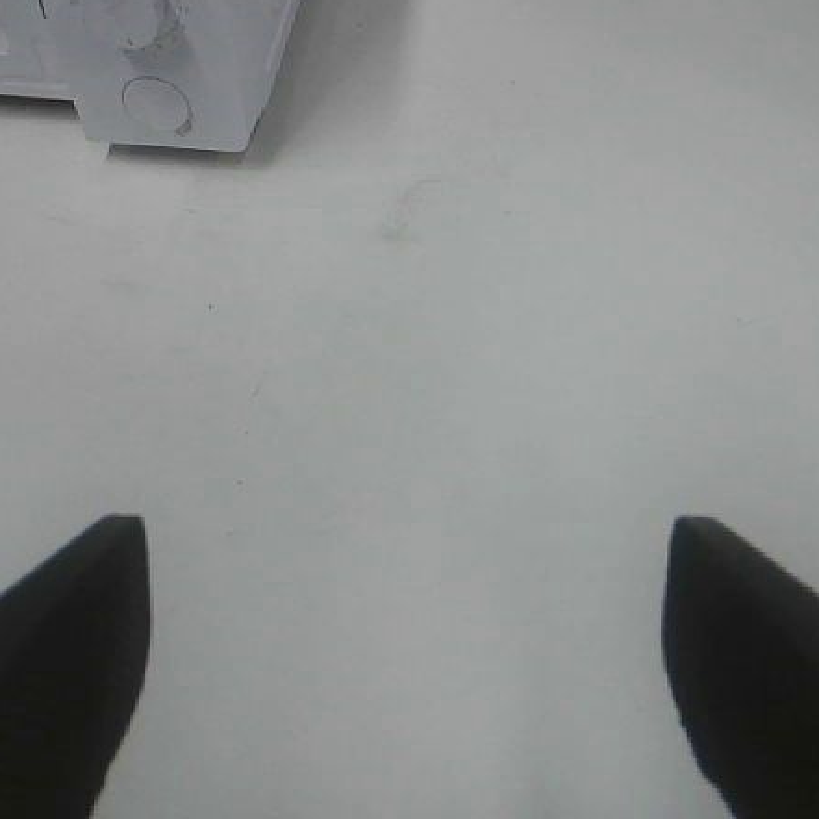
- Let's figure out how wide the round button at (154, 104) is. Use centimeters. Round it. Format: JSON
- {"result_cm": 3}
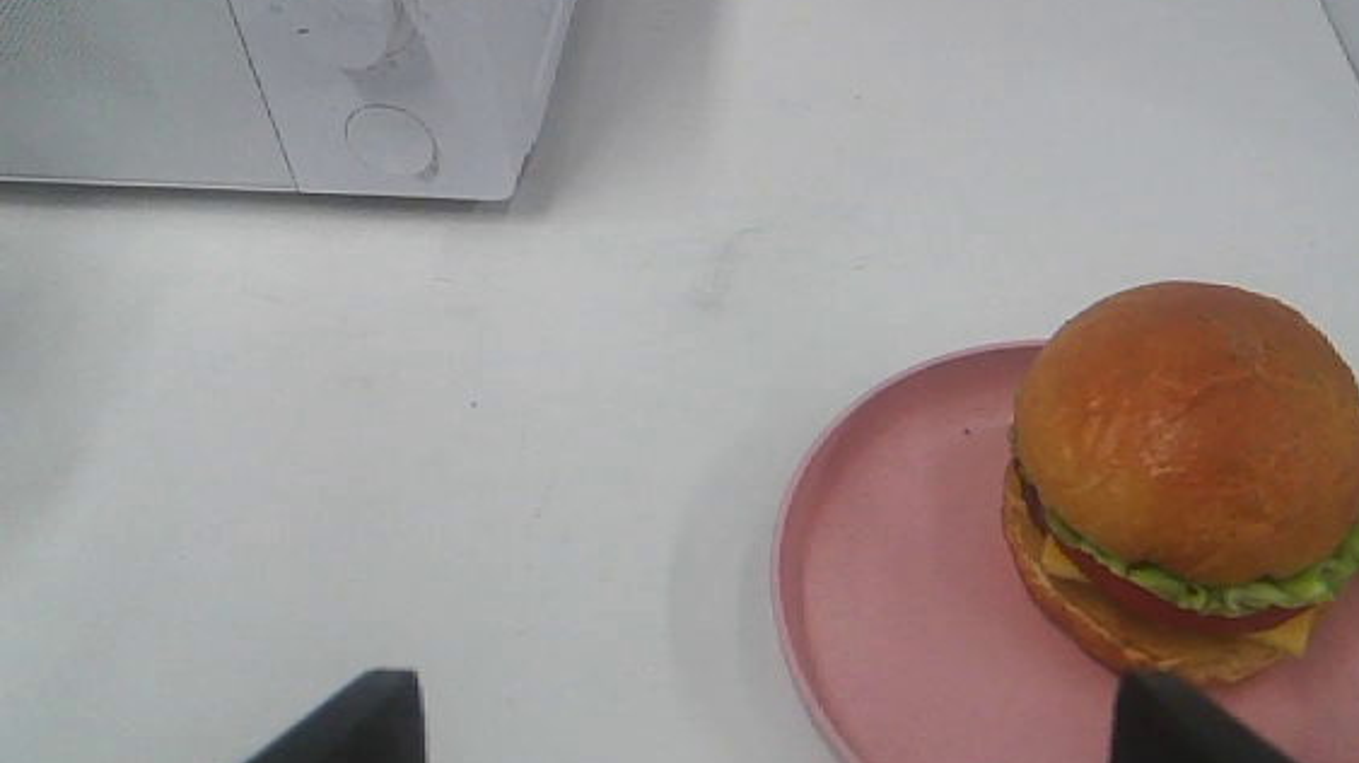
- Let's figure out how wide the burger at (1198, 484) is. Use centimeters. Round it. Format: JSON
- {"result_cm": 11}
